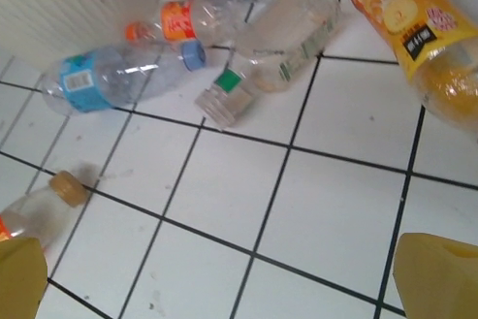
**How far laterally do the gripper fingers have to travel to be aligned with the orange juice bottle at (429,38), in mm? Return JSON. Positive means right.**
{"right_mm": 157}

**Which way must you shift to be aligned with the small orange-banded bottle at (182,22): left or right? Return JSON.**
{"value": "left"}

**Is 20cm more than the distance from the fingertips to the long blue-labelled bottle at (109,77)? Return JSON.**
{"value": false}

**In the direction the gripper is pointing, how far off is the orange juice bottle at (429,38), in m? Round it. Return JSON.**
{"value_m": 0.21}

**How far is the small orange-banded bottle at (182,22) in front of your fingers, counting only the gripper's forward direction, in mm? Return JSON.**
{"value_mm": 346}

